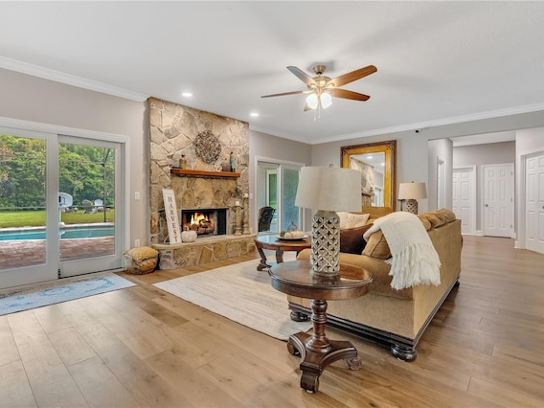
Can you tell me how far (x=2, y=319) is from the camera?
2.52m

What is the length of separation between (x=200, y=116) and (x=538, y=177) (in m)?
7.00

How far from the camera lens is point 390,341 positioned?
2.07 meters

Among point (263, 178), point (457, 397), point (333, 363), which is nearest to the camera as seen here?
point (457, 397)

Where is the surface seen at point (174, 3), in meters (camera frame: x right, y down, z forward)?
(-0.80, -1.65, 2.30)

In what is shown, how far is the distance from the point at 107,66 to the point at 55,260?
260cm

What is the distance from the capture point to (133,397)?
157 centimetres

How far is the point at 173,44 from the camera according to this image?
2.92m

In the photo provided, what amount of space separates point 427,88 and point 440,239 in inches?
105

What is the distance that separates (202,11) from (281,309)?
9.28 feet

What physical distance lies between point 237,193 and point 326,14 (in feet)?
12.7

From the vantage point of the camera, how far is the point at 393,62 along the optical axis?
3.36 meters

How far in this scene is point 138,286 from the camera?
11.5 ft

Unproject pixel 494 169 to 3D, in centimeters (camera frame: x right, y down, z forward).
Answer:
(643, -101, 838)

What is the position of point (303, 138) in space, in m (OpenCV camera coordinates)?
(0.82, -1.75, 7.56)

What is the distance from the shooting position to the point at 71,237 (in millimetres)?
3834

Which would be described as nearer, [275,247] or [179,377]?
[179,377]

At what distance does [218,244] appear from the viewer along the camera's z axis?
5.00 meters

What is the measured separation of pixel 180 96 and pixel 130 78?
83cm

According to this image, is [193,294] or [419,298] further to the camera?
[193,294]

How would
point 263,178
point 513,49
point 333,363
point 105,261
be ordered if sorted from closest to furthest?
1. point 333,363
2. point 513,49
3. point 105,261
4. point 263,178

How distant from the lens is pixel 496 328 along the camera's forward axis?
8.24 ft

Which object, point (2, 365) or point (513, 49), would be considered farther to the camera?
point (513, 49)
